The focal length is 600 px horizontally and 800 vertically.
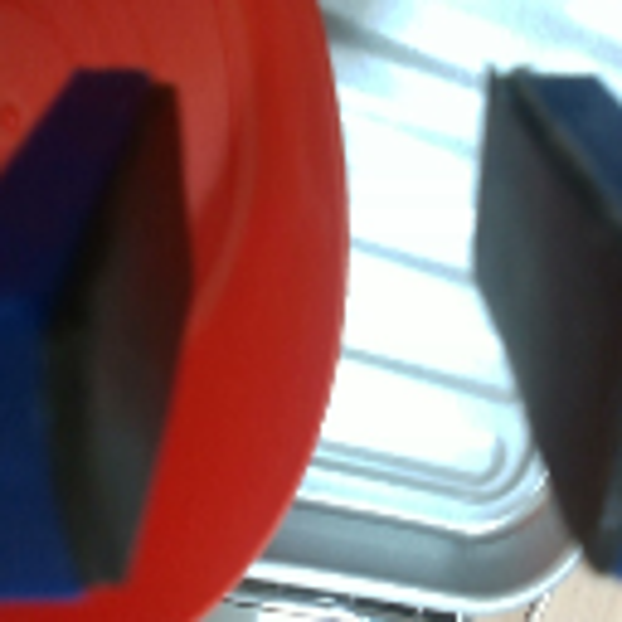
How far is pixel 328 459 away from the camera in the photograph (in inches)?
9.43

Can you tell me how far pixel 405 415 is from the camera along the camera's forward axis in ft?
0.78

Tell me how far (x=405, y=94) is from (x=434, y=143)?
0.02 m

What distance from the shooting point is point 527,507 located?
25.6 cm

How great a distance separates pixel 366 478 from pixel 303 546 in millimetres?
33

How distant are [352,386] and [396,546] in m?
0.05

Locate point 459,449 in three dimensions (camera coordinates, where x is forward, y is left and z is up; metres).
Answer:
(0.246, -0.060, -0.043)

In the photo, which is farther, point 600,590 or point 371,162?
point 600,590

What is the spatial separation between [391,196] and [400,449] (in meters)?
0.08

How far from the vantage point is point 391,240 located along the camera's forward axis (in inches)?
8.48

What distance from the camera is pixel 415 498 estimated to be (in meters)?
0.25

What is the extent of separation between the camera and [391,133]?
20.5 centimetres

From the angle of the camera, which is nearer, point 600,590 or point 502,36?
point 502,36

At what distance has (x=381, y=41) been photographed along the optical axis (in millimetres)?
196

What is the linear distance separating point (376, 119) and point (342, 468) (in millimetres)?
104

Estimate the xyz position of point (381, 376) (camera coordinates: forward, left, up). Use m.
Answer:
(0.231, -0.027, -0.019)

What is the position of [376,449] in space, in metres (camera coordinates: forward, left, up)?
(0.241, -0.026, -0.042)

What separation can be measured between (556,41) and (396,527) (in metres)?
0.15

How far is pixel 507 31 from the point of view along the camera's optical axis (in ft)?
0.65

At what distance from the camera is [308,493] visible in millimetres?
242
